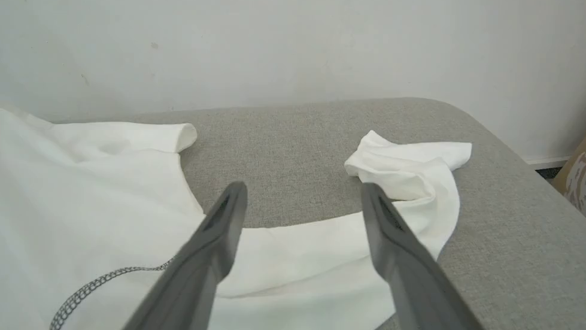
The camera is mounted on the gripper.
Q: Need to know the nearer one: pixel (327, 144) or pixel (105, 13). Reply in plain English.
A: Pixel (327, 144) is closer to the camera.
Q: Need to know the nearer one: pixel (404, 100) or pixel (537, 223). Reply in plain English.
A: Pixel (537, 223) is closer to the camera.
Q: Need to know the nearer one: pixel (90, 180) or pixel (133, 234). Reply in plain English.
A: Pixel (133, 234) is closer to the camera.
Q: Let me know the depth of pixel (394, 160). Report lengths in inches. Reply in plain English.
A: Maybe 9.5 inches.
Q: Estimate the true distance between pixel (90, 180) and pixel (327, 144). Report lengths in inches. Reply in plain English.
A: About 8.6 inches apart.
